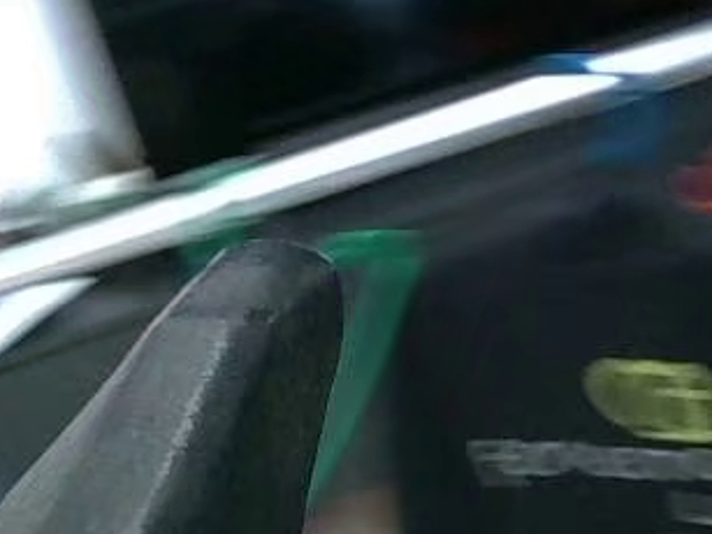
Q: What is the distance between the camera and the surface at <193, 358>? A rough figure will do.
A: 74 millimetres
Q: Between the surface at <193, 358> and the surface at <110, 500>, what's the distance? A rough figure will do.
A: 13 millimetres
Q: Let me know the depth of the surface at <585, 442>. A rough figure will do.
A: 583 millimetres
